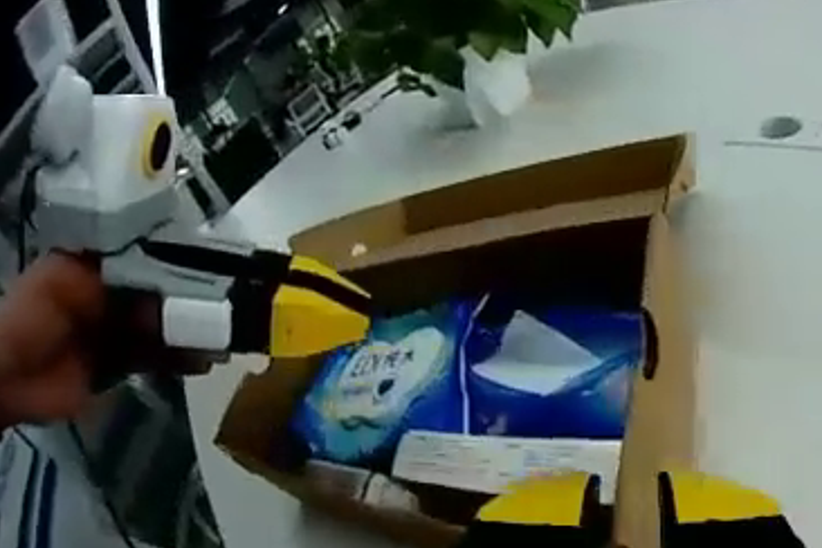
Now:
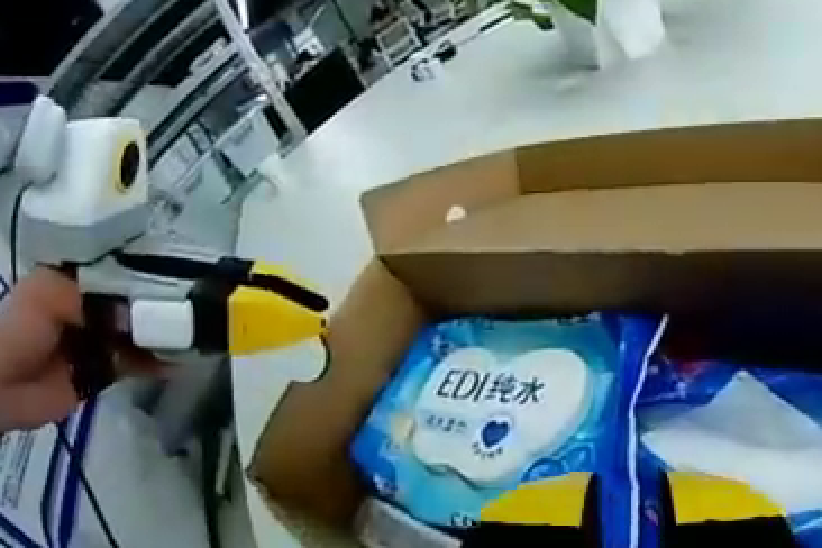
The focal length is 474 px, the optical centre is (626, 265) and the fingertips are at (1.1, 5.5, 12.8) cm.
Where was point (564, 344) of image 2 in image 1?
[429, 323]
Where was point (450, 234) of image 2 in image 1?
[354, 261]
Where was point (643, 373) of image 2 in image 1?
[469, 327]
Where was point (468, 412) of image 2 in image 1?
[370, 380]
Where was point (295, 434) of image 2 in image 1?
[249, 413]
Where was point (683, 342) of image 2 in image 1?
[501, 307]
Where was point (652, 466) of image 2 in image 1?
[479, 384]
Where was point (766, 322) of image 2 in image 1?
[550, 283]
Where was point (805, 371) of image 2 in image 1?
[569, 308]
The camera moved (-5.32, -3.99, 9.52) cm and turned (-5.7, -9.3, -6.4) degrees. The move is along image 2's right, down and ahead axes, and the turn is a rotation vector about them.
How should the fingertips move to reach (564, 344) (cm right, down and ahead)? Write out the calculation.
Same point in image 1: (429, 323)
Lens distortion: small
Corrected for the turn = (429, 323) rotated by (5.7, 9.3, 6.4) degrees = (513, 257)
Shift in y = 257 − 344 = -87 px
Pixels from centre = 257 − 265 = -8 px
Depth = (focal length × move down − pixels from centre × move ahead) ÷ shift = (474 × (-3.99) − (-8) × 9.52) ÷ (-87) = (-1891.26 − (-76.16)) ÷ (-87) = -1815.1 ÷ (-87) = 20.9 cm
Right of the camera = (x − centre x) × depth ÷ focal length = (564 − 626) × 20.9 ÷ 474 = -2.7 cm
Down from the camera = (y − centre y) × depth ÷ focal length = (344 − 265) × 20.9 ÷ 474 = 3.5 cm
From the fingertips = (right, down, depth) − fingertips = (-2.7, 3.5, 20.9) − (1.1, 5.5, 12.8) = (-3.8, -2.0, 8.1) cm
Between the fingers? no
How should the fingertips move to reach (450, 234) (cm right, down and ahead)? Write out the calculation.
Same point in image 1: (354, 261)
Lens distortion: too large to triangulate
Depth ≈ 26.2 cm
Right of the camera ≈ -10.2 cm
Down from the camera ≈ -1.8 cm
From the fingertips = (right, down, depth) − fingertips = (-10.2, -1.8, 26.2) − (1.1, 5.5, 12.8) = (-11.3, -7.3, 13.4) cm
Between the fingers? no
